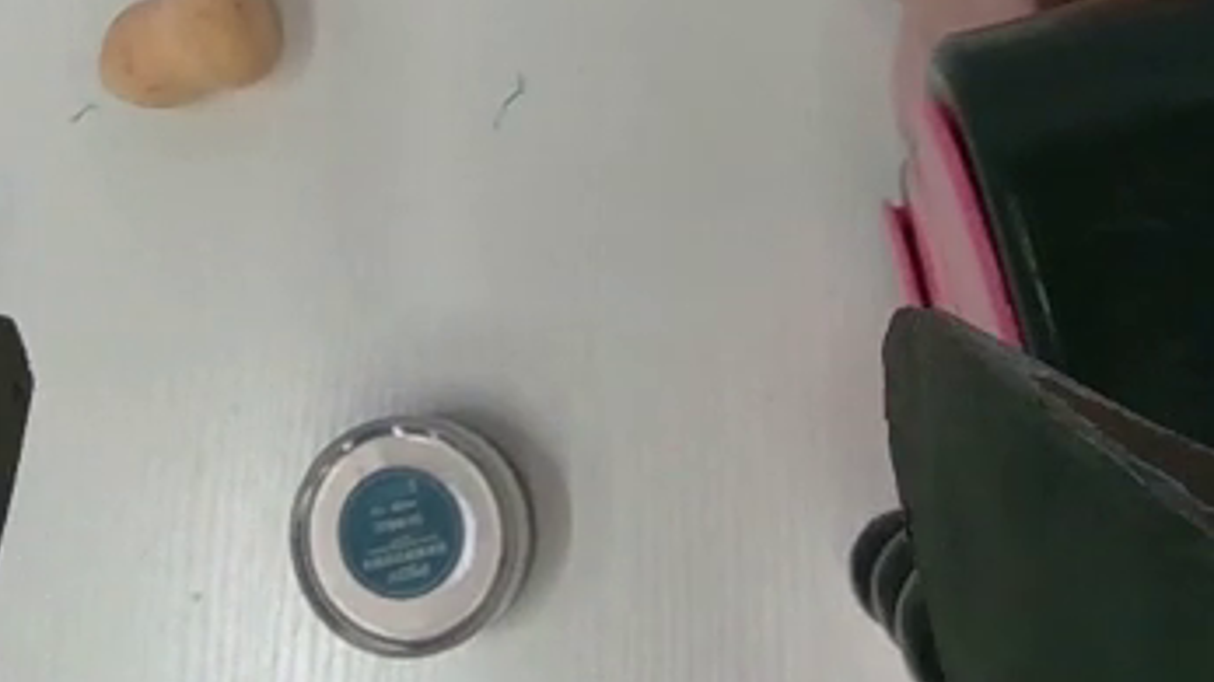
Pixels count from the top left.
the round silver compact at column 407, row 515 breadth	6.5cm
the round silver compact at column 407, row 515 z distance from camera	40.6cm
